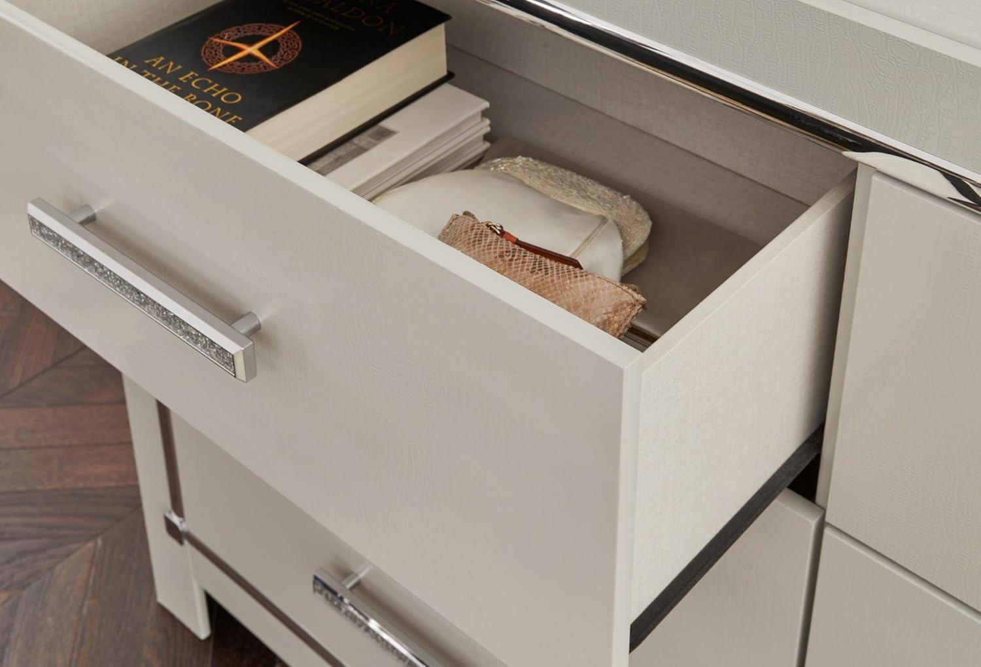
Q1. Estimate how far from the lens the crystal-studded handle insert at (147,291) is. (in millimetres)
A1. The depth is 934mm.

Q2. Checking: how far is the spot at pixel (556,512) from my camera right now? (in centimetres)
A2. It's 81.0cm away.

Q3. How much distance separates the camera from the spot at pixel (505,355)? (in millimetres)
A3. Maybe 780mm.

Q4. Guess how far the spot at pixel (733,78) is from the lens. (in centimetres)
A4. I'd estimate 82.9cm.

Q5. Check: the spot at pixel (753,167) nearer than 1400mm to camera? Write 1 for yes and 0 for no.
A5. 1

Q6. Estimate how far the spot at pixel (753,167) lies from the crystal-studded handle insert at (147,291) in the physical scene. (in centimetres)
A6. About 38.2cm apart.

